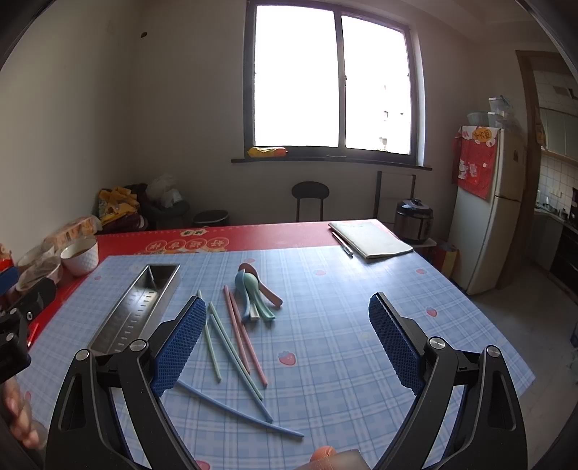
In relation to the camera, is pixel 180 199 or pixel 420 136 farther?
pixel 420 136

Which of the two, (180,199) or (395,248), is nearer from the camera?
(395,248)

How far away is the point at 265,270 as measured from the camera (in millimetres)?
532

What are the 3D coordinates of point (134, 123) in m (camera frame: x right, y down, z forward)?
(-1.081, -0.839, 1.163)

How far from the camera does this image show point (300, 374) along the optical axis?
27.3 centimetres

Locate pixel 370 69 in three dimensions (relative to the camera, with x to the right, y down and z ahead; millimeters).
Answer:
(689, -1377, 1312)

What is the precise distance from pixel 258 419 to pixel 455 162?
6.974 ft

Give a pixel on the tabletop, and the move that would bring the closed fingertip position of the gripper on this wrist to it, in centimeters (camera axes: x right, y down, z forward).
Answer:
(343, 289), offset (12.2, 6.8, 32.3)

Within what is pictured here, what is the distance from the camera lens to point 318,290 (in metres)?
0.454

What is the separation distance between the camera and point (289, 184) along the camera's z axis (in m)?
1.477

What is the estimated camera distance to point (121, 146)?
1.110 m

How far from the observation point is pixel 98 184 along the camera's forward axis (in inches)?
36.08

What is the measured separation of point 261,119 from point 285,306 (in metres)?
1.420

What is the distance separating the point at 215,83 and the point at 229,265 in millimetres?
1305

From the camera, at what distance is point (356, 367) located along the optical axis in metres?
0.275

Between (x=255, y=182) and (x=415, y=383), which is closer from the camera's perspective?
(x=415, y=383)

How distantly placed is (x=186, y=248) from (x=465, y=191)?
1972 mm

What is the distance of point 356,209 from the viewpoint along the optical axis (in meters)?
1.602
